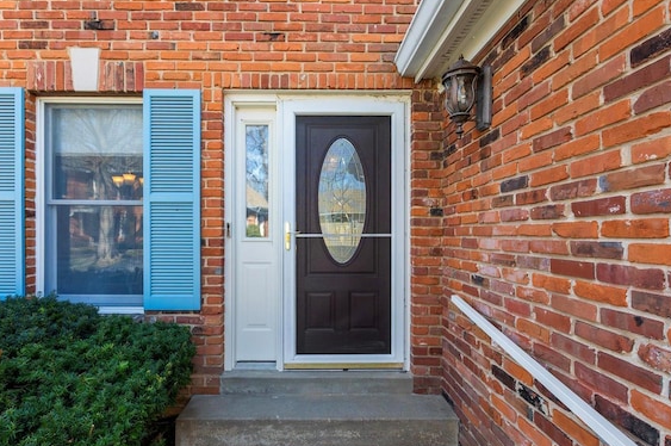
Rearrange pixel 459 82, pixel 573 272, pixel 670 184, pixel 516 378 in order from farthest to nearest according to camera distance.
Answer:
pixel 459 82
pixel 516 378
pixel 573 272
pixel 670 184

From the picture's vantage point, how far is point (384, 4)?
2.60 metres

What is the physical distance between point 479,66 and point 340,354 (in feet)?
7.17

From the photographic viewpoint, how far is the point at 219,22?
254 centimetres

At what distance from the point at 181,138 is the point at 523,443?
272 centimetres

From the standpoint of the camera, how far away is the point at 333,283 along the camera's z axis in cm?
273

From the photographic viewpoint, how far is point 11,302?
7.37ft

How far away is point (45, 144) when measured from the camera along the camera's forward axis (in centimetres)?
263

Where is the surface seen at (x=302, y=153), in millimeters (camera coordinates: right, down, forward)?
(-263, -539, 2707)

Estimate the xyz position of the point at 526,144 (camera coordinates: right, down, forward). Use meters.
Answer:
(0.88, -0.36, 1.65)

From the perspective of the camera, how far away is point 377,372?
2.65 m

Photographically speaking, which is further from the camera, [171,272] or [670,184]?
[171,272]

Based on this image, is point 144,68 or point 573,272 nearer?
point 573,272

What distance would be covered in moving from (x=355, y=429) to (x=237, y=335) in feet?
3.65

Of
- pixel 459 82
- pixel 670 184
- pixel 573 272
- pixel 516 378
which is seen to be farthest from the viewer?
pixel 459 82

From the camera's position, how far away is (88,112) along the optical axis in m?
2.68

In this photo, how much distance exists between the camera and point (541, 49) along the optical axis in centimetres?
156

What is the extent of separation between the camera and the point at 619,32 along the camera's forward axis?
119 cm

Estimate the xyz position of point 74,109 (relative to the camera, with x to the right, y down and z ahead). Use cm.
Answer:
(-204, -89, 267)

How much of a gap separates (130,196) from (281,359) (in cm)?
175

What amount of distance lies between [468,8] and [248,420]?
271cm

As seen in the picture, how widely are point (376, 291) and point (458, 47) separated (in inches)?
69.5
